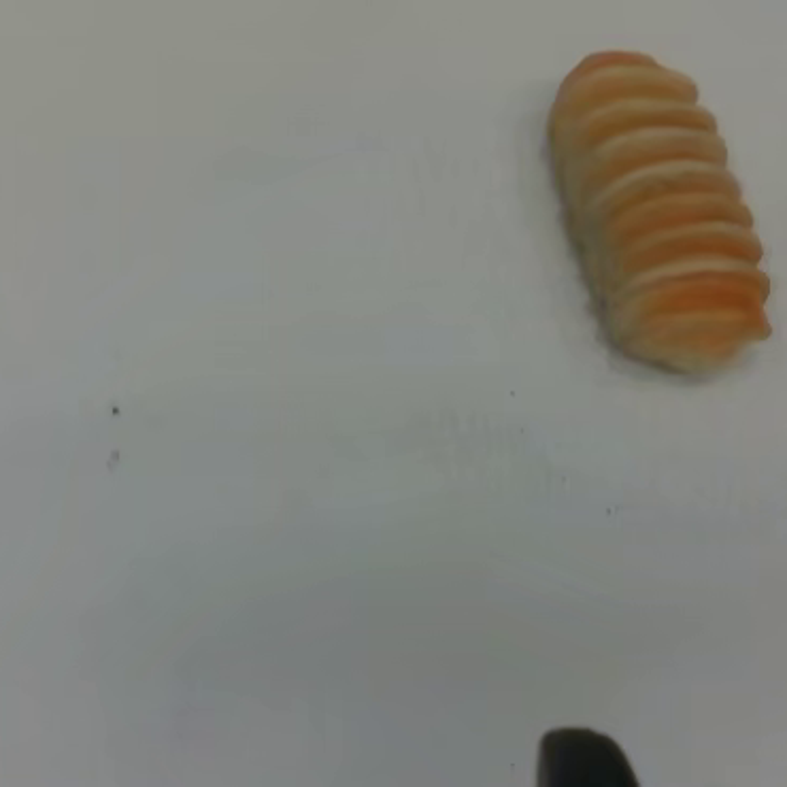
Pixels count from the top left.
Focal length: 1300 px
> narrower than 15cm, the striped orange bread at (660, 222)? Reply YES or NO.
YES
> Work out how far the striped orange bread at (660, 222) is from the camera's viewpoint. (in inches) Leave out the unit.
19.2
